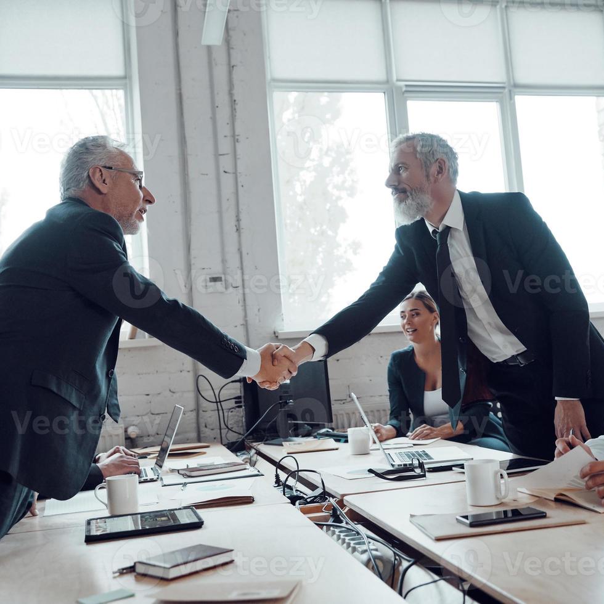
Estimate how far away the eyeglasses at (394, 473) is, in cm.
195.0
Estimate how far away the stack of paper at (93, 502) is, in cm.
185.3
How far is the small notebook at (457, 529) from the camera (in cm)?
127.4
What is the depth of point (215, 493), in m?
1.823
